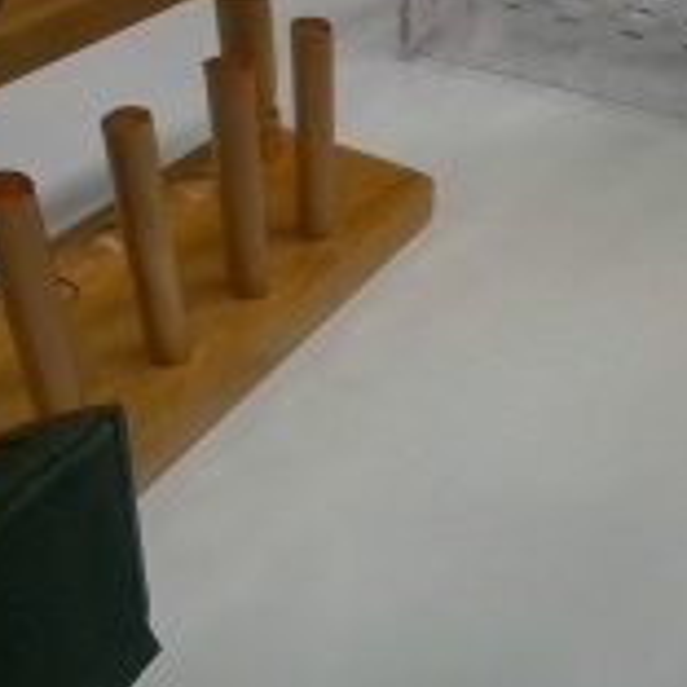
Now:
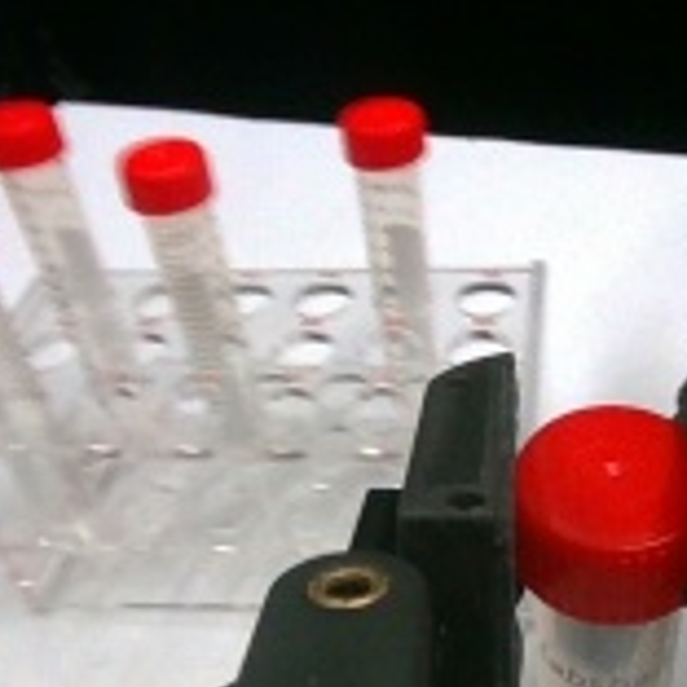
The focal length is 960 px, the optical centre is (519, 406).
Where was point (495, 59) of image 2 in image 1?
out of view
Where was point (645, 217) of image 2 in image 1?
out of view
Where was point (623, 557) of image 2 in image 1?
moved
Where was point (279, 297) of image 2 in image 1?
out of view
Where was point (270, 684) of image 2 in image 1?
on the gripper
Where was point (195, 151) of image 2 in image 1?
out of view
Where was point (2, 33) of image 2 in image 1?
out of view
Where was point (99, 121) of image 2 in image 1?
out of view
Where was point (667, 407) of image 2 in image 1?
out of view
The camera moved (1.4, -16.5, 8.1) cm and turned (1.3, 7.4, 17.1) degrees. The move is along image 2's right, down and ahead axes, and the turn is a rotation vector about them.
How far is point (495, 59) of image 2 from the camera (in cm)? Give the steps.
In image 1: out of view, so can't triangulate
Depth ≈ 98.4 cm
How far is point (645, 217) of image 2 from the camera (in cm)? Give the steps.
In image 1: out of view, so can't triangulate
Depth ≈ 43.7 cm
